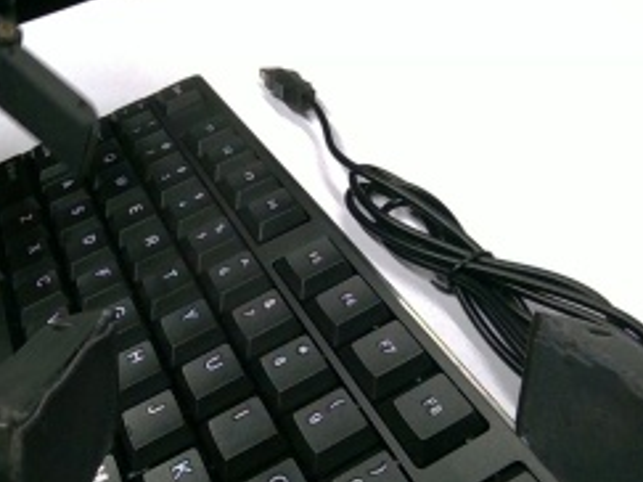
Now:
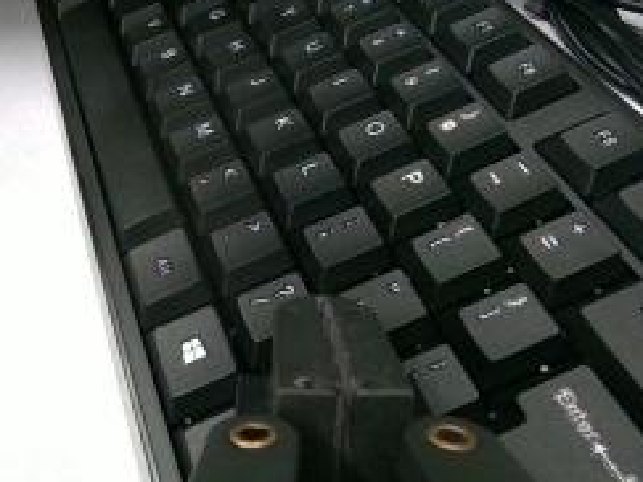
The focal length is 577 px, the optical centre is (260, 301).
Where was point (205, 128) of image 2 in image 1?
[99, 471]
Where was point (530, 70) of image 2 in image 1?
[436, 410]
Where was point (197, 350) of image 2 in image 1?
out of view
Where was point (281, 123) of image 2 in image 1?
[180, 469]
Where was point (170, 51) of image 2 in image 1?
hidden
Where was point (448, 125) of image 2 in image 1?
out of view
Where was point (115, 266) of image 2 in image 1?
out of view
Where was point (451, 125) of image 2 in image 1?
out of view
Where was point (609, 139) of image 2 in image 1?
out of view
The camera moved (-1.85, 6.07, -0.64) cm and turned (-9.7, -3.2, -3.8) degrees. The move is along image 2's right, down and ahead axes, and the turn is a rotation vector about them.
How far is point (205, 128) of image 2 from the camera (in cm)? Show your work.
In image 1: (99, 471)
Lens distortion: small
Corrected for the turn = (99, 471) rotated by (9.7, 3.2, 3.8) degrees = (131, 358)
Shift in y = 358 − 128 = 230 px
Pixels from centre = 358 − 301 = 57 px
Depth = (focal length × move down − pixels from centre × move ahead) ÷ shift = (577 × 6.07 − 57 × (-0.64)) ÷ 230 = (3502.39 − (-36.48)) ÷ 230 = 3538.87 ÷ 230 = 15.4 cm
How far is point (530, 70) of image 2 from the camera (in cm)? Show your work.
In image 1: (436, 410)
Lens distortion: small
Corrected for the turn = (436, 410) rotated by (9.7, 3.2, 3.8) degrees = (464, 325)
Shift in y = 325 − 70 = 255 px
Pixels from centre = 325 − 301 = 24 px
Depth = (focal length × move down − pixels from centre × move ahead) ÷ shift = (577 × 6.07 − 24 × (-0.64)) ÷ 255 = (3502.39 − (-15.36)) ÷ 255 = 3517.75 ÷ 255 = 13.8 cm
